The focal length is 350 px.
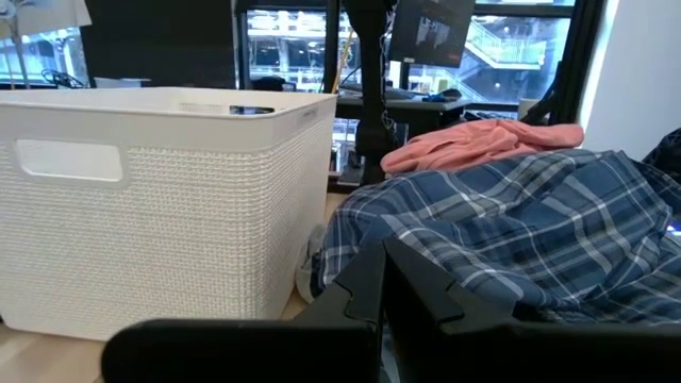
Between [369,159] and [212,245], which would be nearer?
[212,245]

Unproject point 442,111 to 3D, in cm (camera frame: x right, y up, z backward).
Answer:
(34.0, 28.7, -118.6)

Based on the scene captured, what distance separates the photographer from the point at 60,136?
9.96 inches

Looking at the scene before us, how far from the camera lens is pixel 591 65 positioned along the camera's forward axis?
0.668 metres

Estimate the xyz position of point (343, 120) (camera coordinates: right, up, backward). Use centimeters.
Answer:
(-0.1, 29.4, -137.5)

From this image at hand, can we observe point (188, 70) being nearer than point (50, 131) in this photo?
No

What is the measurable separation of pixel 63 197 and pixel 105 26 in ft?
11.094

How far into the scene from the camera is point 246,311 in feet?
0.982

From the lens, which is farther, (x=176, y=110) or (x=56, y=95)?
(x=176, y=110)

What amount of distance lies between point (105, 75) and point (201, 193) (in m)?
3.452

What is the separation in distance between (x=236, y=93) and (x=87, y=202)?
35.7 centimetres

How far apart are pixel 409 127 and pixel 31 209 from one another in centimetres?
109.7

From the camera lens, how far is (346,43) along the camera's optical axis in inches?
42.14

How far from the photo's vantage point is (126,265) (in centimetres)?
29.6

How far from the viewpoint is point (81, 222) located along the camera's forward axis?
0.935 ft

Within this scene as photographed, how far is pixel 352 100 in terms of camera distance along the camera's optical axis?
129.8 centimetres

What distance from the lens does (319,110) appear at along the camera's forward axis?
1.308ft
